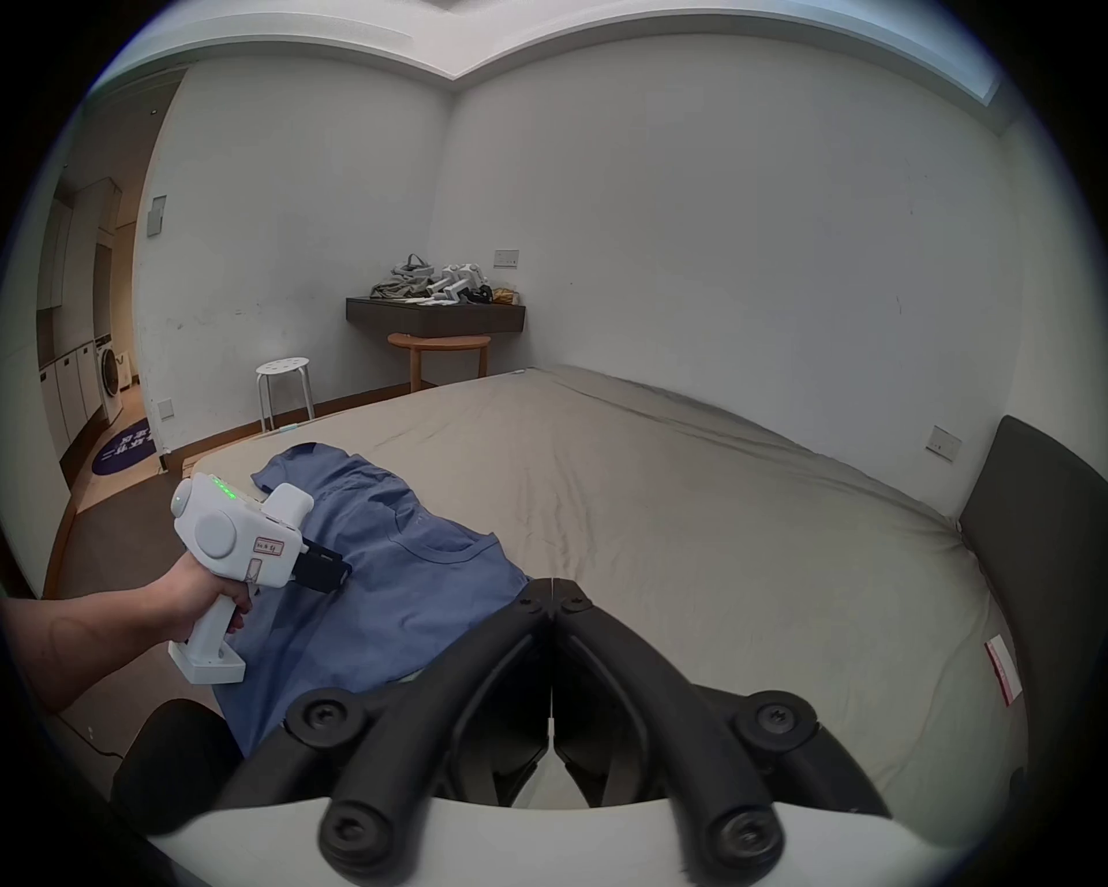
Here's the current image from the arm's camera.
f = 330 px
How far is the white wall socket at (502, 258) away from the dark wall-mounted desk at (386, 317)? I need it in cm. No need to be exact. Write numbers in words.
seventy centimetres
